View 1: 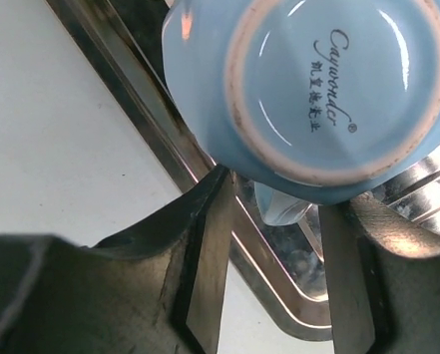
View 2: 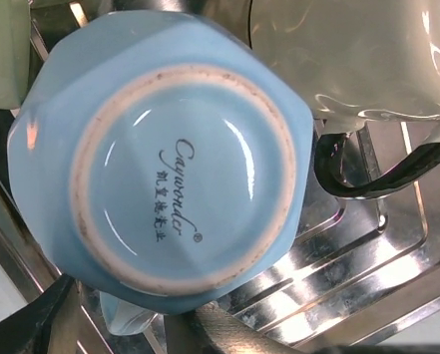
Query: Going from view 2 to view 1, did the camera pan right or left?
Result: left
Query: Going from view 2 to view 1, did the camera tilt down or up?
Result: down
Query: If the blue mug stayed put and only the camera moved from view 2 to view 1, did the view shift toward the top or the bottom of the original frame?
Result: the bottom
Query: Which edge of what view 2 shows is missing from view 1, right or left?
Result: right
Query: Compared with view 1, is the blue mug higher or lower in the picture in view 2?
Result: lower
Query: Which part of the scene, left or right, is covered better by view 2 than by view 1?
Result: right
